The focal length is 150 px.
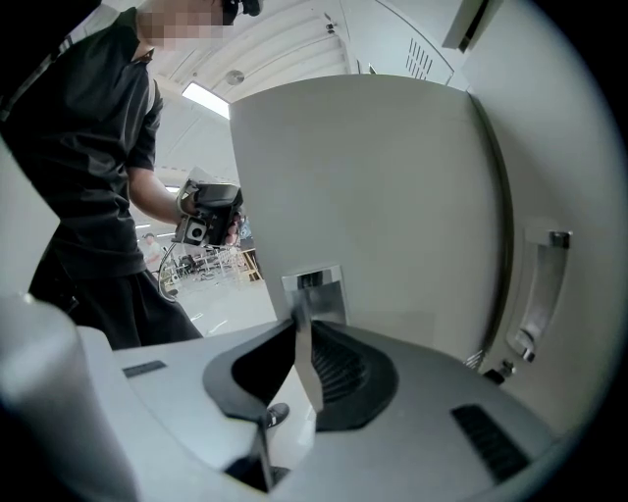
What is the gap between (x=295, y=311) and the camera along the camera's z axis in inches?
4.07

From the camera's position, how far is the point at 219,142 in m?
2.26

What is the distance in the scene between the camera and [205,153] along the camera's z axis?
2.40 m

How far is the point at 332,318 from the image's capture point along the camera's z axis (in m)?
0.10

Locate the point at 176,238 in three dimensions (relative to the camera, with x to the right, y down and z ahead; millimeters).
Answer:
(-242, -21, 224)

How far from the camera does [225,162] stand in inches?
116.85

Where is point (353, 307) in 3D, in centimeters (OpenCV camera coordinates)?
(3.4, 4.2, 10.1)

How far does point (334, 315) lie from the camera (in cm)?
10.2

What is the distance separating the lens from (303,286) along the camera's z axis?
101 mm

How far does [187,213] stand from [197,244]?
0.06 m

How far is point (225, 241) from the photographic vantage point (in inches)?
9.04
